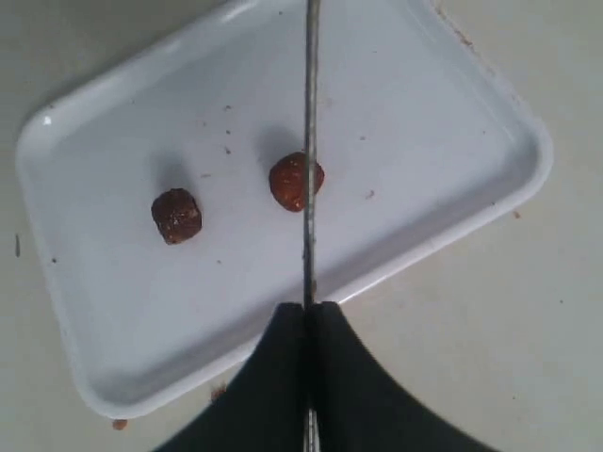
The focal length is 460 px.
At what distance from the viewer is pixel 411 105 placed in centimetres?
25.2

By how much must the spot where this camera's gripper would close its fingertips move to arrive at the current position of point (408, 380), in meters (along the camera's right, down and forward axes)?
(0.047, 0.044, 0.090)

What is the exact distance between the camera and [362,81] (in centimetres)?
26.3

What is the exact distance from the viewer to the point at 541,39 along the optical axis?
0.831ft

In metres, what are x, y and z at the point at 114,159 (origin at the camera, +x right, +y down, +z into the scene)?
(-0.110, -0.028, 0.278)

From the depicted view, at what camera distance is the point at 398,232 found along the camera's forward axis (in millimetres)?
231

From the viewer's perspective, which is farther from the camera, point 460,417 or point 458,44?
point 458,44

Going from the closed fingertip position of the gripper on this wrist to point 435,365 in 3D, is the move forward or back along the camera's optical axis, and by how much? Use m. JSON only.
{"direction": "forward", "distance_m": 0.090}

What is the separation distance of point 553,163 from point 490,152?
29 mm

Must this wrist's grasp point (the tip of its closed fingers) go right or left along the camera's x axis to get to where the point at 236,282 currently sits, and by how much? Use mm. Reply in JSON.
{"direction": "left", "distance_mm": 34}

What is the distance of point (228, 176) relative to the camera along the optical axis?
0.259 metres

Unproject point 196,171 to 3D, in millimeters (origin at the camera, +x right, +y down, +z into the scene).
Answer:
(-59, -20, 264)

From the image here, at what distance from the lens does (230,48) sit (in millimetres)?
288

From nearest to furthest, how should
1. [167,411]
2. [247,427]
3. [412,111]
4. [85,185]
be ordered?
[247,427], [167,411], [412,111], [85,185]

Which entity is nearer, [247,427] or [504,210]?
[247,427]

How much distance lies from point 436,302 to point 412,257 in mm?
24

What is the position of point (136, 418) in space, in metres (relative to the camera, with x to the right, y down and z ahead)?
(-0.080, 0.103, 0.228)

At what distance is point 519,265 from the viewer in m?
0.216

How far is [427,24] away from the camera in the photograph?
0.265 metres

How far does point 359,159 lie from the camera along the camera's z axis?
24.8 cm

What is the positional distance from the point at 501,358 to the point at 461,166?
0.304ft

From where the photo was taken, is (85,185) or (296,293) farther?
(85,185)

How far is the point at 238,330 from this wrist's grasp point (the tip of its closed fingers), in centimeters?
11.7

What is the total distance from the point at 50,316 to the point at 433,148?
0.737 ft

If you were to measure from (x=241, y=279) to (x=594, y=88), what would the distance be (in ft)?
0.671

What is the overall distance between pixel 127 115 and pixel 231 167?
0.079 meters

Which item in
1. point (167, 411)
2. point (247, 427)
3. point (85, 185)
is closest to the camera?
point (247, 427)
